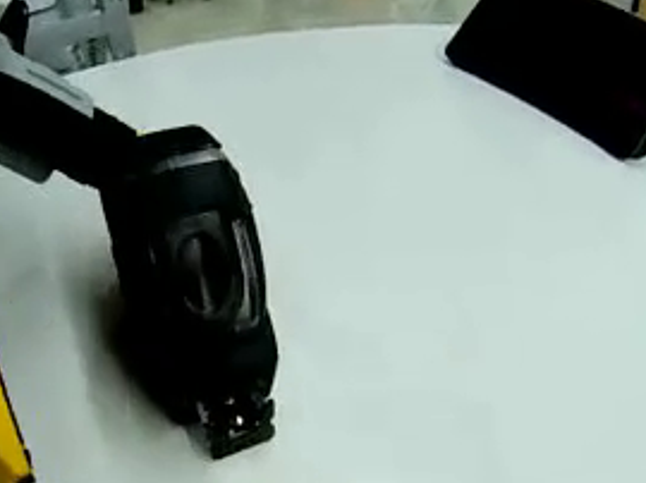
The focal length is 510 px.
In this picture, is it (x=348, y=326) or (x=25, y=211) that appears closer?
(x=348, y=326)

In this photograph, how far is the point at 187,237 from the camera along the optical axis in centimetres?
16.0

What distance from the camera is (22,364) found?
18.9 centimetres

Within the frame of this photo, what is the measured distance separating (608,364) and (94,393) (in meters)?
0.232

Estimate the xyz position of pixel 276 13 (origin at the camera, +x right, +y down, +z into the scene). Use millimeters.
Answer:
(-246, -1558, 3201)

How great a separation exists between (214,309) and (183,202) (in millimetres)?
37

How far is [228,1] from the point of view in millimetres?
3466

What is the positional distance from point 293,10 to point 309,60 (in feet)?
10.204

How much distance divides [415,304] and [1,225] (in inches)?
9.68

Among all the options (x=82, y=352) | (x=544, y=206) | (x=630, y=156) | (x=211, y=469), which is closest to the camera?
(x=211, y=469)

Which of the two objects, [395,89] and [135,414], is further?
[395,89]

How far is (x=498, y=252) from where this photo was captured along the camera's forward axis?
26.5 centimetres

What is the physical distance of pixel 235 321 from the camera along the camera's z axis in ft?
0.528

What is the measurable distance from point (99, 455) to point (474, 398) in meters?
0.149

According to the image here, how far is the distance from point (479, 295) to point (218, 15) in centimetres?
338.7

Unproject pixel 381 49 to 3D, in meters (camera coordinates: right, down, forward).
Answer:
(0.071, -0.211, 0.529)

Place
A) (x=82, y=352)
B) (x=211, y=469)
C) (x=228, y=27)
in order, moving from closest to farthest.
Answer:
(x=211, y=469), (x=82, y=352), (x=228, y=27)

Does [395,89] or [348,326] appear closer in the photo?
[348,326]

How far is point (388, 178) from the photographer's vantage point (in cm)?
31.7

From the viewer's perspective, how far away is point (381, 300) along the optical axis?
0.234 m

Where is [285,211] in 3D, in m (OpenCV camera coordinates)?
(-0.020, -0.017, 0.284)

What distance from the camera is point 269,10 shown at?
3238 millimetres

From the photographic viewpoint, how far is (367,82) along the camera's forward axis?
1.457ft
